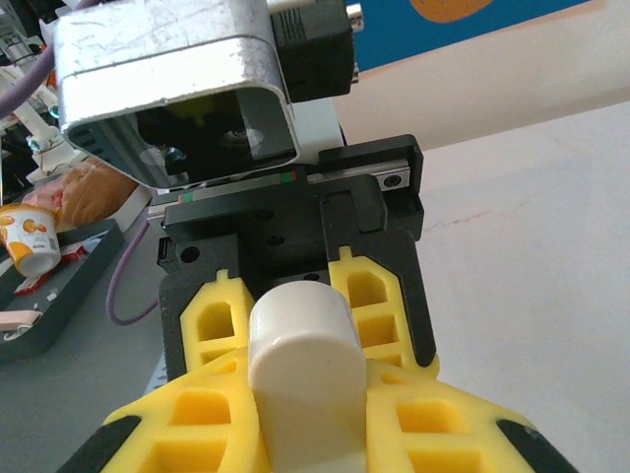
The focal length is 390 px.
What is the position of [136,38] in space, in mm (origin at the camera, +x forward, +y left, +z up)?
(67, 31, 34)

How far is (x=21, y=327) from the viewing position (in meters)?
0.51

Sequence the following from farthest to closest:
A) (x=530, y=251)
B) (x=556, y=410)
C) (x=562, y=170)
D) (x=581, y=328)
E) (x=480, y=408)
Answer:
(x=562, y=170), (x=530, y=251), (x=581, y=328), (x=556, y=410), (x=480, y=408)

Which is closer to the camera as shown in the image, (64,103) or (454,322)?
(64,103)

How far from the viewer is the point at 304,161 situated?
134 millimetres

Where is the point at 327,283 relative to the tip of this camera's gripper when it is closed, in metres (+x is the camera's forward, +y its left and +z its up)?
(0.062, -0.004, 0.015)

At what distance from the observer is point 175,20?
6.8 centimetres

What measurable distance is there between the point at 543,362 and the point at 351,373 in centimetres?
28.8

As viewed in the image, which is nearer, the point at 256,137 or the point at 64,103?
the point at 64,103

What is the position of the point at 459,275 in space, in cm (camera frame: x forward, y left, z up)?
(38.6, -14.6, -3.9)

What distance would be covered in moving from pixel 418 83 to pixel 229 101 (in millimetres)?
620

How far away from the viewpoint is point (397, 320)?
0.348 ft

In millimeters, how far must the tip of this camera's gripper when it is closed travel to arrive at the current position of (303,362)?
30

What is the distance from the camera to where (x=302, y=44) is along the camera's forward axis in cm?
7.1

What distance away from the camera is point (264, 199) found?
123mm

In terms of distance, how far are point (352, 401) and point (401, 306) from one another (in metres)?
0.04

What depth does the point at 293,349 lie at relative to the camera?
65mm

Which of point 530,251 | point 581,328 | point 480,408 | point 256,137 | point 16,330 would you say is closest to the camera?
point 480,408

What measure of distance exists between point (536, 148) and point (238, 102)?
55.8 centimetres

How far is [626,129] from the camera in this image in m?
0.49

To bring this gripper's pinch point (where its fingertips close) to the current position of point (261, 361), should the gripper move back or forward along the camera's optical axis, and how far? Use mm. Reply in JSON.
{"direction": "back", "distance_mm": 28}

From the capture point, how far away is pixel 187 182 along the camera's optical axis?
0.10m

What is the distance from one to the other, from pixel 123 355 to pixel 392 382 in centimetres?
46.2

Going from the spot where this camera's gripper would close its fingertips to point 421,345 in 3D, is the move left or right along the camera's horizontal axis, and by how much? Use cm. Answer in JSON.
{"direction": "right", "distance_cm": 2.8}

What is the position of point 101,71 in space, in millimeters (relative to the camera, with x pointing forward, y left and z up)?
(66, 36, 28)

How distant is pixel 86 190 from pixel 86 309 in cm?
20.5
